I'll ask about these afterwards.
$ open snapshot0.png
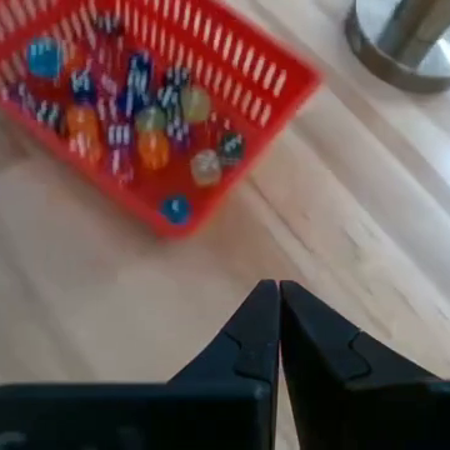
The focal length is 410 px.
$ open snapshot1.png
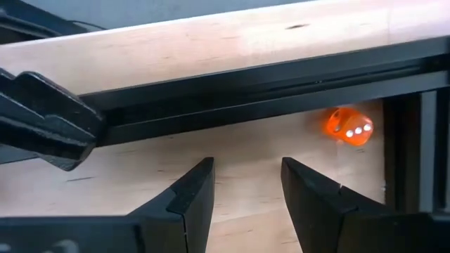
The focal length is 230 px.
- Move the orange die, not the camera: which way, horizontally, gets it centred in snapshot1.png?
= left
